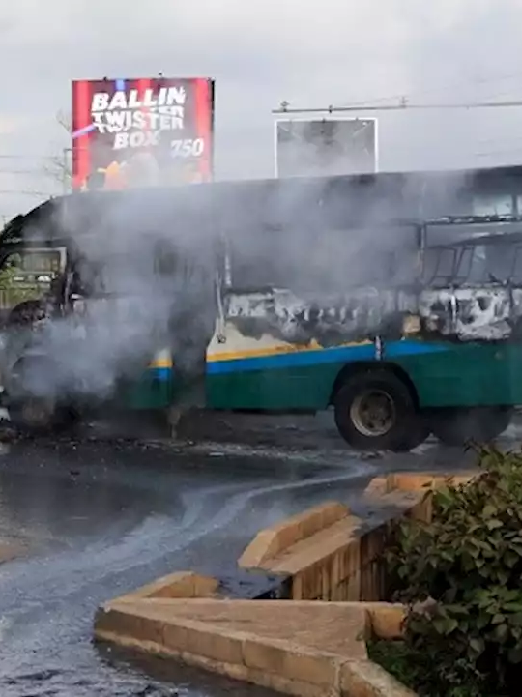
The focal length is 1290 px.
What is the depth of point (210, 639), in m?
5.410
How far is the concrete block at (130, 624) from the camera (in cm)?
576.6
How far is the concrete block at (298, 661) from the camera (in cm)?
508.2
